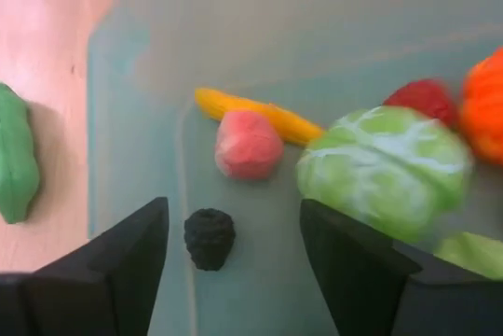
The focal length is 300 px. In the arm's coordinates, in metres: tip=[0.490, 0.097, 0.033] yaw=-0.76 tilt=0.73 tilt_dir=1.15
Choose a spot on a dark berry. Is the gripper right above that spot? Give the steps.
Dark berry: at (210, 234)
Spot straight below the gripper: (253, 228)
Gap right in the picture ≈ -0.016 m
Gap up in the picture ≈ -0.004 m
Picture right, in the arm's axes = (cos(yaw), sin(yaw)) = (cos(-0.76), sin(-0.76)) = (0.725, -0.689)
Picture up, in the arm's axes = (-sin(yaw), cos(yaw)) = (0.689, 0.725)
Move = gap right × picture right + gap up × picture up = -0.016 × (0.725, -0.689) + (-0.004) × (0.689, 0.725) = (-0.014, 0.008) m
New position = tip + move = (0.490, 0.097) + (-0.014, 0.008) = (0.476, 0.105) m
Length of the move = √((-0.014)² + 0.008²) = 0.016 m
Lined up (within 0.02 m)? 0.016 < 0.02, so yes
